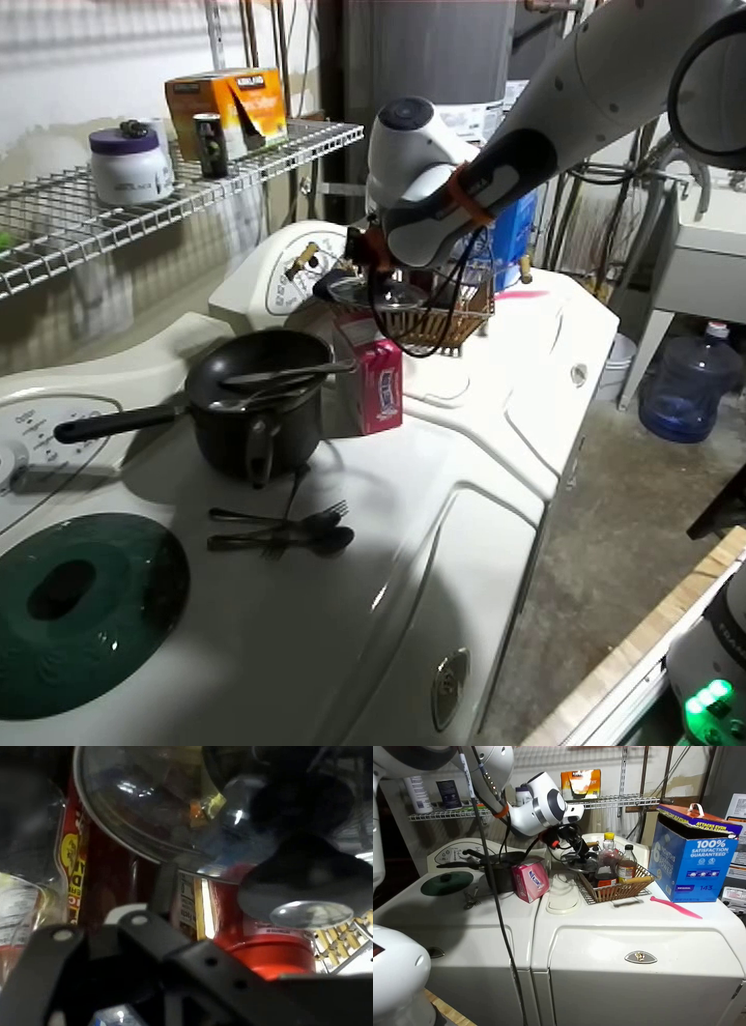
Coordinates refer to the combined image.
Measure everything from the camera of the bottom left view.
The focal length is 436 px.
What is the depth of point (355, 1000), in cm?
8.8
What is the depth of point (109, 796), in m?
0.19
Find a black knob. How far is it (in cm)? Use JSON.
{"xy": [310, 877], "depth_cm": 14.9}
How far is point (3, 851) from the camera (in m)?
0.18
